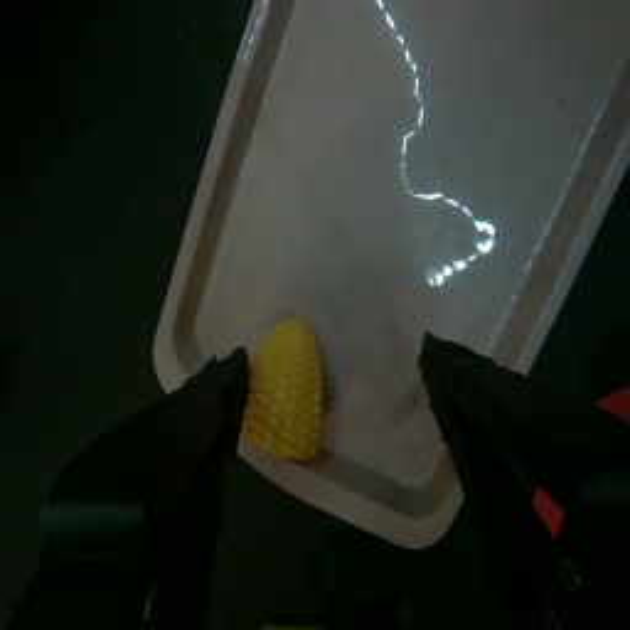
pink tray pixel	(370, 271)
